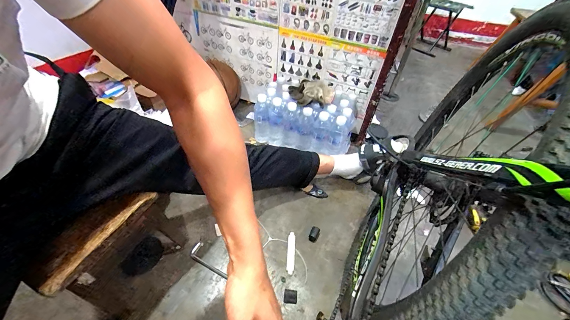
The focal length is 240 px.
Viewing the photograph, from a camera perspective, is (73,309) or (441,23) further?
(441,23)

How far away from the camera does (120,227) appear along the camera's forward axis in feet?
1.442

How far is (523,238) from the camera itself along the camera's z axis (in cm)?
18.9

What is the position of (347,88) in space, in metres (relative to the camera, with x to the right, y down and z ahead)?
(0.259, -0.296, 0.989)

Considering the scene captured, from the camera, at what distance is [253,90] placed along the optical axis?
119.4 centimetres

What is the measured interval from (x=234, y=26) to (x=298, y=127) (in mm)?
531

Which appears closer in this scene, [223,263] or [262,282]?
[262,282]

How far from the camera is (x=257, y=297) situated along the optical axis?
28.5cm

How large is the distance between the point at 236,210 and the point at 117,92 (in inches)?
38.57

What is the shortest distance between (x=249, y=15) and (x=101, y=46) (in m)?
0.877

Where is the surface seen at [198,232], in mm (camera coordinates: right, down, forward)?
(-262, 220, 730)

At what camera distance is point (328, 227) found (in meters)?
0.775

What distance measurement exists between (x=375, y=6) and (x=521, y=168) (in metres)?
0.809

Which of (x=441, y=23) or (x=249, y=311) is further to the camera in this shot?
(x=441, y=23)

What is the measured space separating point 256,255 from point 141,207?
11.79 inches

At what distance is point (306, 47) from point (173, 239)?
827mm

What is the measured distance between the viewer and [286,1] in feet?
2.879

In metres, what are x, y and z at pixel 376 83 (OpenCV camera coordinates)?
(0.337, -0.281, 0.882)

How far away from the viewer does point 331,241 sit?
743 millimetres

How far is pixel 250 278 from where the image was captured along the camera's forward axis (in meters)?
0.293

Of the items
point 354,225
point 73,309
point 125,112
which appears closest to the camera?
point 125,112

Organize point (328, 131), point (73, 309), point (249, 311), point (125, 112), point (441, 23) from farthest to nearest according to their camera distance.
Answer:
point (441, 23), point (328, 131), point (73, 309), point (125, 112), point (249, 311)

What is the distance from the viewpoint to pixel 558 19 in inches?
13.80
